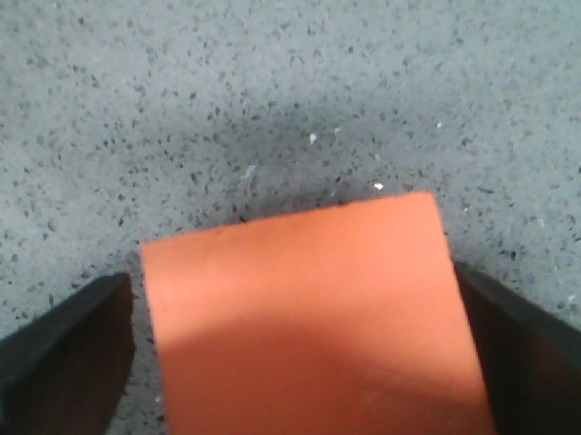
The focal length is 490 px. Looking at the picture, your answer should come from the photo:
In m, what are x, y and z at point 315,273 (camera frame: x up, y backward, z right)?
(-0.011, -0.093, 0.005)

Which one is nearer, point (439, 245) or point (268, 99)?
point (439, 245)

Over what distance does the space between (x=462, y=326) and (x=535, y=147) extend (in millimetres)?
106

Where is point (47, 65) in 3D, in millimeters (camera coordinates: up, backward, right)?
(50, -160, -80)

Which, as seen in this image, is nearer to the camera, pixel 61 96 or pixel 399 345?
pixel 399 345

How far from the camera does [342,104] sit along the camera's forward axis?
16.9cm

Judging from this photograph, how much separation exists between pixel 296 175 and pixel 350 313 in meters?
0.077

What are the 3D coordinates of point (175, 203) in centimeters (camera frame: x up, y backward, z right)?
(0.5, -15.5, -3.7)

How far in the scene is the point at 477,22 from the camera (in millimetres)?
183

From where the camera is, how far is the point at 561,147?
0.175 m

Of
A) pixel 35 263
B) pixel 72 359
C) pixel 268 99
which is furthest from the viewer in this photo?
pixel 268 99

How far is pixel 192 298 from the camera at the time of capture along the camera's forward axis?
0.090 meters

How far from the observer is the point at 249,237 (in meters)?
0.094

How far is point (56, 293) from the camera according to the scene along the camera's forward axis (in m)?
0.145

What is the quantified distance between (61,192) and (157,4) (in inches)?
2.88

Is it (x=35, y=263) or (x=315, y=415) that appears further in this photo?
(x=35, y=263)

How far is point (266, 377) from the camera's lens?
8.8 cm

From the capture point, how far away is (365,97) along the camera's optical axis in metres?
0.171

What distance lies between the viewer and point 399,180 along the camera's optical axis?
0.543ft

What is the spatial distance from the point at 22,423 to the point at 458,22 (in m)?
0.182

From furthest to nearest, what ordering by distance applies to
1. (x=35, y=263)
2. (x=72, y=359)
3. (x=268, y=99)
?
(x=268, y=99)
(x=35, y=263)
(x=72, y=359)

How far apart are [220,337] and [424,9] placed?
0.150 metres

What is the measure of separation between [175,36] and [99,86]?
0.031 m
